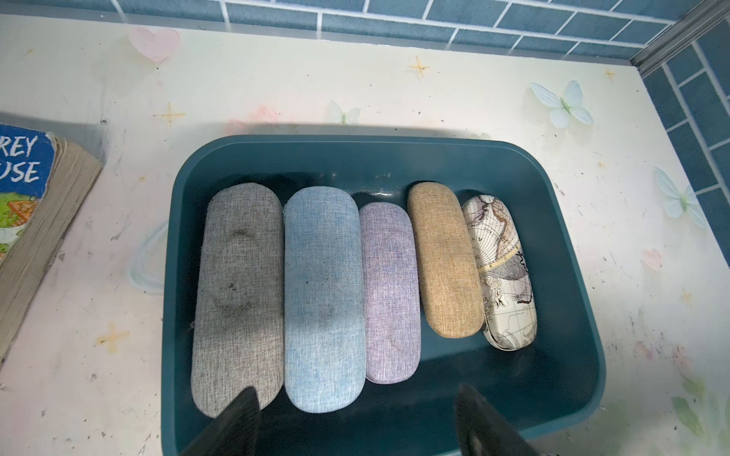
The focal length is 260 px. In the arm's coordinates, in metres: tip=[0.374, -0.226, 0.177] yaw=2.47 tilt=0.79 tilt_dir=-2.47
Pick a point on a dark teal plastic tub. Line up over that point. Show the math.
Dark teal plastic tub: pixel (553, 221)
Spot straight below the gripper: (328, 358)
Offset right in the picture ≈ 0.219 m
Offset up in the picture ≈ 0.113 m
Picture right, in the arm's axes = (cos(yaw), sin(yaw)) = (cos(2.47), sin(2.47)) = (-0.783, 0.622)
Picture up, in the arm's axes = (-sin(yaw), cos(yaw)) = (-0.622, -0.783)
Move = offset right × picture right + offset up × picture up = 0.219 × (-0.783, 0.622) + 0.113 × (-0.622, -0.783) = (-0.242, 0.048) m
New position = tip + move = (0.374, -0.226) + (-0.242, 0.048) = (0.132, -0.178) m
Length of the move = √((-0.242)² + 0.048²) = 0.247 m
Lined up before moving (within 0.02 m)? 0.247 ≥ 0.02, so no
